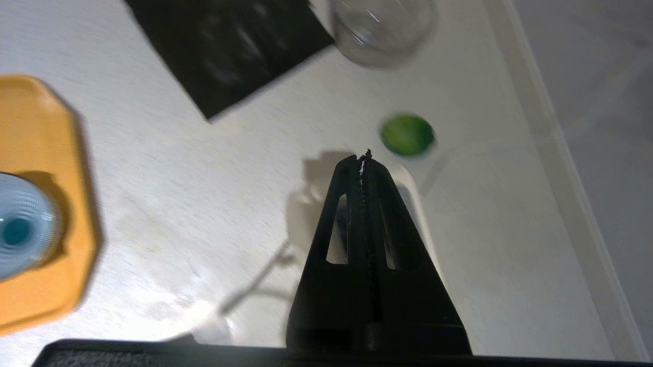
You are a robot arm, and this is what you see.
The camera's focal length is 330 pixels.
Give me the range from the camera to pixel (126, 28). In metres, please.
0.460
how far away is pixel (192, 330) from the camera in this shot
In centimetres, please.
36.9
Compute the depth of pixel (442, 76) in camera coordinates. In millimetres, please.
543
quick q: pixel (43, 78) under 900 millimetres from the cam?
yes
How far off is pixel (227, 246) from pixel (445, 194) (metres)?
0.321
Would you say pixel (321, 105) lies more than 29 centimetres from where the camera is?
yes
